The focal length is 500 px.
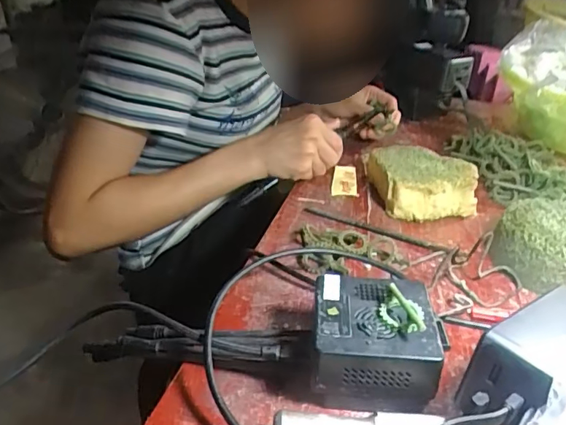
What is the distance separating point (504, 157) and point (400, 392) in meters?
0.445

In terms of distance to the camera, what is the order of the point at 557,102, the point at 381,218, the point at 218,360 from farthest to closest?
the point at 557,102 → the point at 381,218 → the point at 218,360

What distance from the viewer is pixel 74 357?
4.413 feet

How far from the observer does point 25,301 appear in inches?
62.08

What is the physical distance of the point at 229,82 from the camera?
0.611 meters

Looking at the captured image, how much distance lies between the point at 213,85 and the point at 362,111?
230 mm

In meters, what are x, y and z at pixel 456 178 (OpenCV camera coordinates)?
(0.185, -0.036, 0.529)

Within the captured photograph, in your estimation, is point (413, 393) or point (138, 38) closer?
point (413, 393)

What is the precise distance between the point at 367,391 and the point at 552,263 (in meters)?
0.215

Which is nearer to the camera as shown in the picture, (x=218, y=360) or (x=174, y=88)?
(x=218, y=360)

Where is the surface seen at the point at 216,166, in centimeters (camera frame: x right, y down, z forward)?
(-7.3, -5.0, 54.8)

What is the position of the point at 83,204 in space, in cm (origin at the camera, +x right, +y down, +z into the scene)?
(-19.9, -0.8, 50.3)

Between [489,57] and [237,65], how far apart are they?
62.0cm

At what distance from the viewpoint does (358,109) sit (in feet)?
2.267

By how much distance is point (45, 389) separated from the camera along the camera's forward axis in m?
1.282

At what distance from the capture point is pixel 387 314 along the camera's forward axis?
31.7 centimetres

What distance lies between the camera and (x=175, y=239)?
66.6 centimetres

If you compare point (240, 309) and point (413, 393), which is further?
point (240, 309)

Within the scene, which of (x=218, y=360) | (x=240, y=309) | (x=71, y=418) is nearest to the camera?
(x=218, y=360)

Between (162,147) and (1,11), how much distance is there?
182.9 cm

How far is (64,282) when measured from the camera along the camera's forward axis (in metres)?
1.738

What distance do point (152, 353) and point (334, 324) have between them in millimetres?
130

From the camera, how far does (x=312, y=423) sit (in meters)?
0.279
